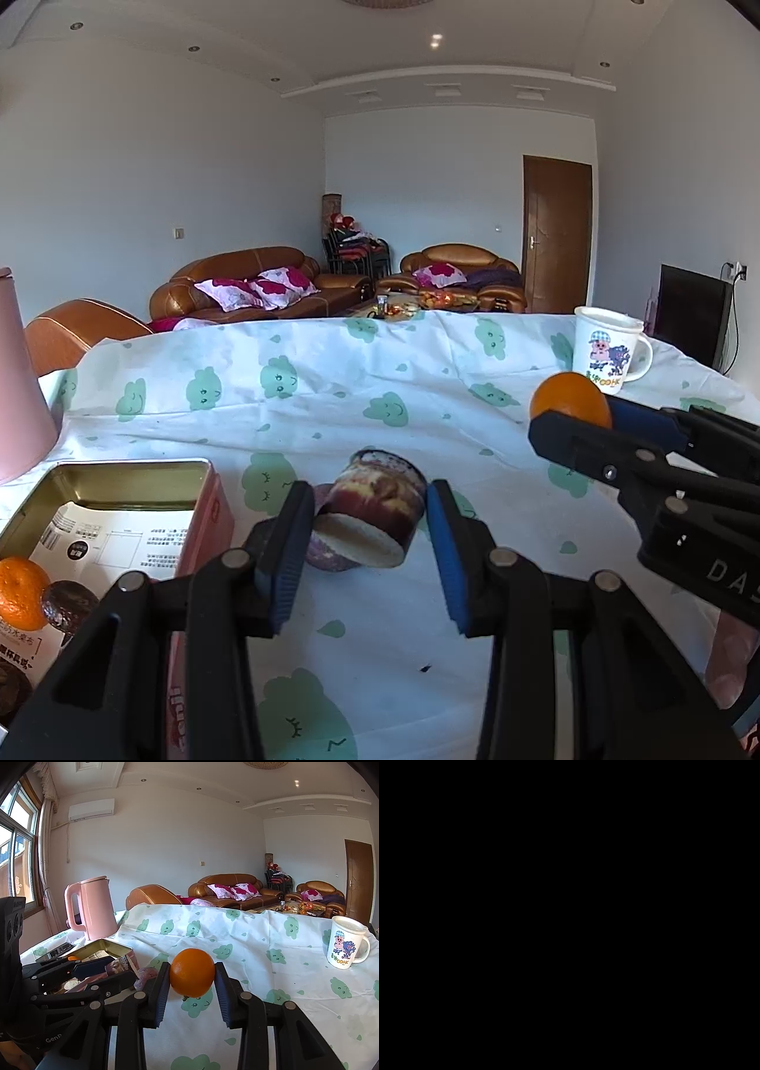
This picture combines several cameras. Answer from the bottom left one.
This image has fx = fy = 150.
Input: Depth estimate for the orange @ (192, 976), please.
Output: about 10 centimeters
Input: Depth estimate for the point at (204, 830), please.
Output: about 286 centimeters
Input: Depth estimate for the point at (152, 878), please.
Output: about 254 centimeters
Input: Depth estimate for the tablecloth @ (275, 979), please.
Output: about 21 centimeters
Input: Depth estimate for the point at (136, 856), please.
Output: about 232 centimeters
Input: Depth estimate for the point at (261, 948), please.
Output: about 33 centimeters
